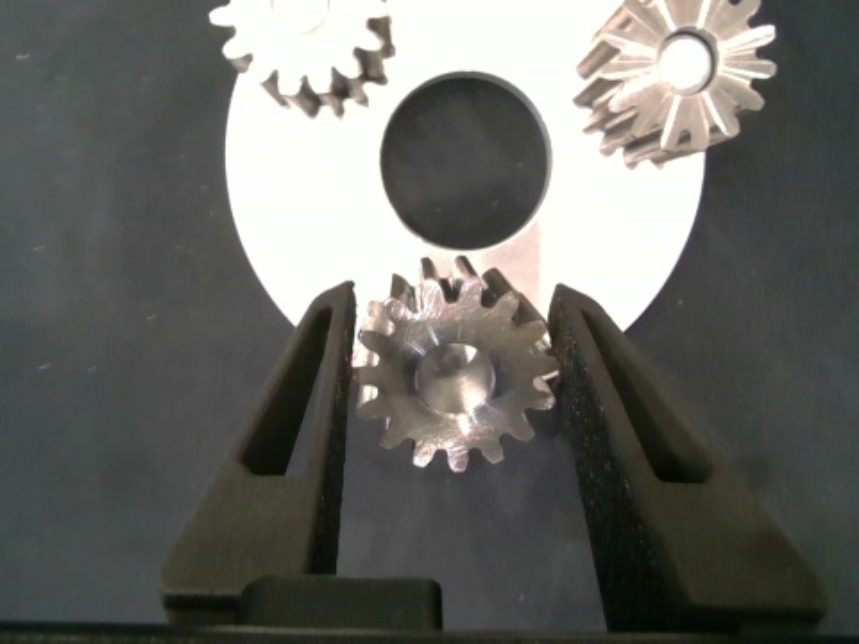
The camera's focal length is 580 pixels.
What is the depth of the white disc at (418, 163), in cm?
16.6
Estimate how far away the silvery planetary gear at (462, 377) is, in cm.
11.7
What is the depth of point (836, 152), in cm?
17.3
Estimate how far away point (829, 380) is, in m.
0.183
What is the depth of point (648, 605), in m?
0.071
